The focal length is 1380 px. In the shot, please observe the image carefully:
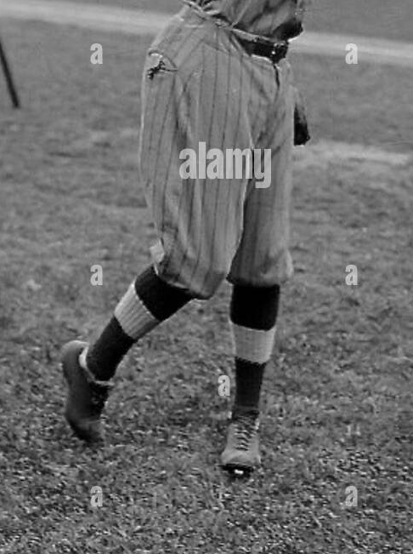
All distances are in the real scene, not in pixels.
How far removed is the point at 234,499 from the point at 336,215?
3095 mm

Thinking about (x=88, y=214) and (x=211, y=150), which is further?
(x=88, y=214)

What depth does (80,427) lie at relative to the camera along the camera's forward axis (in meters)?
4.03

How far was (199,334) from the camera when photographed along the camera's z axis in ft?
16.6

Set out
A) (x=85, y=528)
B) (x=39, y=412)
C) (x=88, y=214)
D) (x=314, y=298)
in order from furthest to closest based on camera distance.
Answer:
(x=88, y=214)
(x=314, y=298)
(x=39, y=412)
(x=85, y=528)

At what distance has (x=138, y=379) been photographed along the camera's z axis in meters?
4.59

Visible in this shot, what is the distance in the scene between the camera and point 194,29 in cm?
362

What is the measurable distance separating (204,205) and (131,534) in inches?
34.1

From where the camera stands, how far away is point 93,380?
4.02 meters

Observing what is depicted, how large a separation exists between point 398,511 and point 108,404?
108cm

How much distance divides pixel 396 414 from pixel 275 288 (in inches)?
26.9

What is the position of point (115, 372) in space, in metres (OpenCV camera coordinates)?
(-0.27, 0.28, 4.15)

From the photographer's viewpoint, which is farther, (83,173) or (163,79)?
(83,173)

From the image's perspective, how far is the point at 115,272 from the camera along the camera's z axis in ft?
18.7

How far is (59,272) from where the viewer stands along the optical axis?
566cm

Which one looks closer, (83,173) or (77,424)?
(77,424)

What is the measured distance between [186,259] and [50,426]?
2.60 feet

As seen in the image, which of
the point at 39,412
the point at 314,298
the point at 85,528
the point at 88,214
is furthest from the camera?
the point at 88,214

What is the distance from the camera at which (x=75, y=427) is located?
404 cm

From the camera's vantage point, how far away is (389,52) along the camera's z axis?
37.9 ft

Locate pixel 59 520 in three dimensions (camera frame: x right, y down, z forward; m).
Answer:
(-0.38, 0.62, 3.59)

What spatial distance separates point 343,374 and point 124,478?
1104 mm

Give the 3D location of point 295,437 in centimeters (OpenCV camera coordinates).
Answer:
(27, 48, 415)
